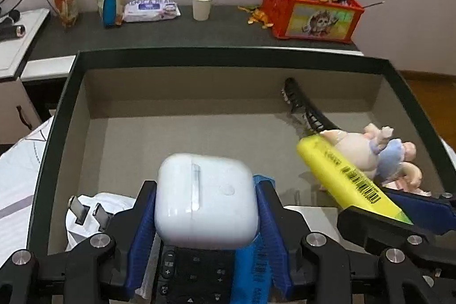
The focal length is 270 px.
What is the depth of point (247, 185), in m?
0.108
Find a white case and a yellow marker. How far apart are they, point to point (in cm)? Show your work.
White case: pixel (205, 207), depth ≈ 9.6 cm
Yellow marker: pixel (335, 173), depth ≈ 13.3 cm
Gap in the image plane ≈ 7.0 cm
Depth gap = 13.3 − 9.6 = 3.7 cm
Total distance = √(gap in the image plane² + depth gap²) = √(7.0² + 3.7²) = 7.9 cm
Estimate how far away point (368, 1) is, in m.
1.032
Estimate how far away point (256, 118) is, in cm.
22.9
